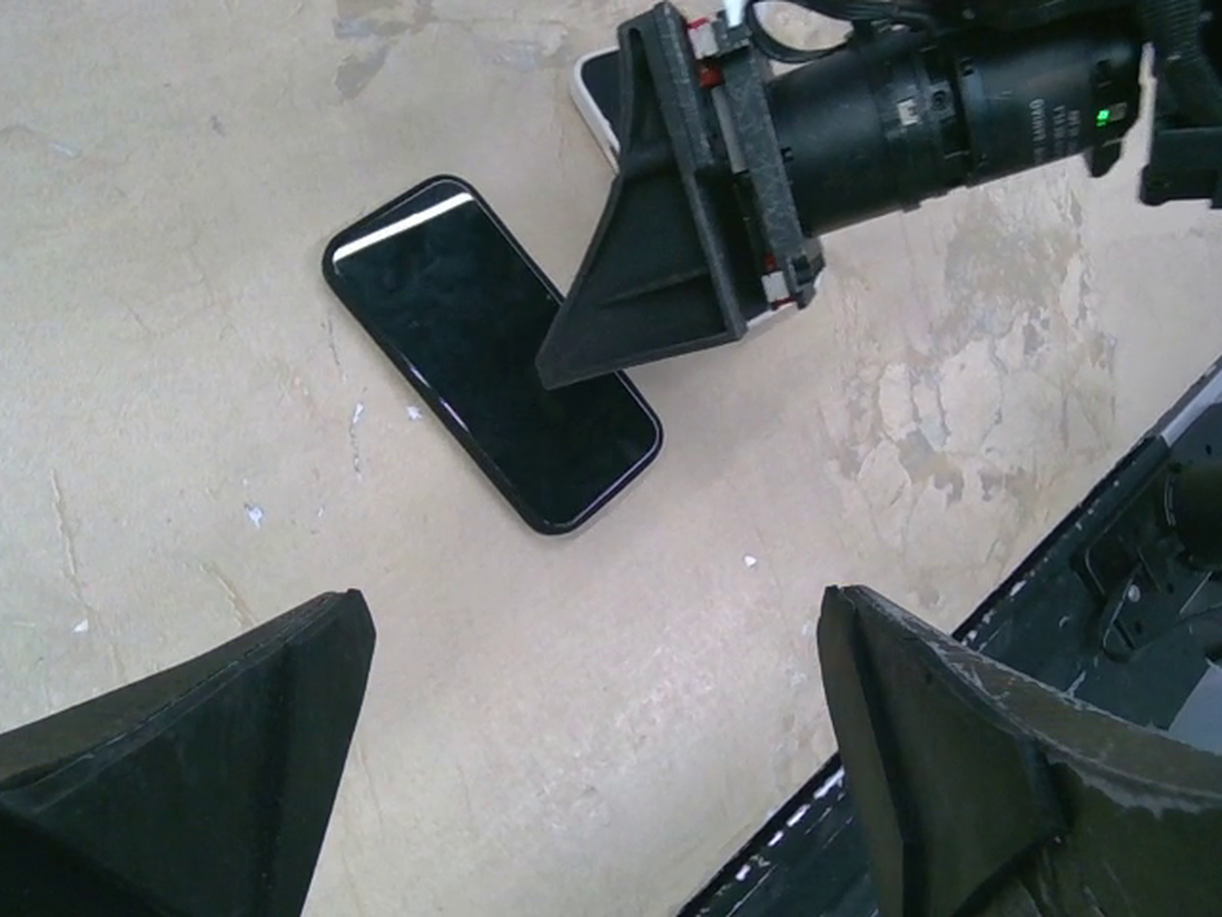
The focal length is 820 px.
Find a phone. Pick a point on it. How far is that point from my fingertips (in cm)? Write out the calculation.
Where the fingertips would meet: pixel (597, 605), depth: about 14.8 cm
Phone: pixel (487, 384), depth: about 33.6 cm
Forward = object depth - fingertip depth = 33.6 - 14.8 = 18.8 cm
Right of the fingertips: about -5.5 cm
Down from the fingertips: about -5.8 cm
Straight-line distance = sqrt(forward^2 + right^2 + down^2) = sqrt(18.8^2 + (-5.5)^2 + (-5.8)^2) = 20.4 cm
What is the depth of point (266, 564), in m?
0.297
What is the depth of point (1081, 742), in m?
0.078
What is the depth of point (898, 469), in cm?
43.1
